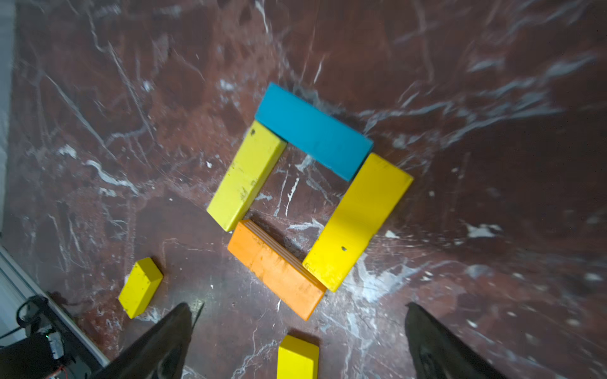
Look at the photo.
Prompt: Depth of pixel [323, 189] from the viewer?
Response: 16.7 centimetres.

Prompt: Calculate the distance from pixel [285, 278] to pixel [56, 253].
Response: 41.0 centimetres.

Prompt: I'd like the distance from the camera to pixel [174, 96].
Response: 22.6 centimetres.

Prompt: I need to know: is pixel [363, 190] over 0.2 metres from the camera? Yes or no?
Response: No.

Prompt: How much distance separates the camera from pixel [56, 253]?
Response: 33.8 centimetres.

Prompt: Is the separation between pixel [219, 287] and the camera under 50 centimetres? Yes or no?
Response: Yes.

